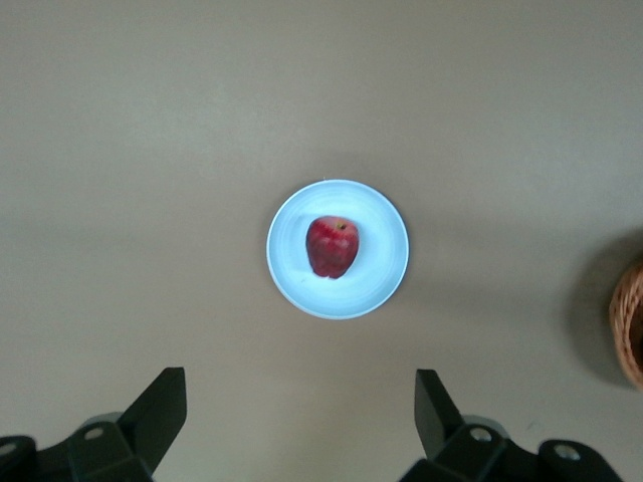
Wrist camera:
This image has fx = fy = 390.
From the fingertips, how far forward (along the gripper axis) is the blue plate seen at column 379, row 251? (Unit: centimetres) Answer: 40.4
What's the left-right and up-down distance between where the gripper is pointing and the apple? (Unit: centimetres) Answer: right 2.0, up 3.1
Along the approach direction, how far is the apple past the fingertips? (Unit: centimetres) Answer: 32.9
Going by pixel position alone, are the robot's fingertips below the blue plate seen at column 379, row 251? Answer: yes
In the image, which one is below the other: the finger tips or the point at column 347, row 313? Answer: the finger tips
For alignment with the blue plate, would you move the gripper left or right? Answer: right
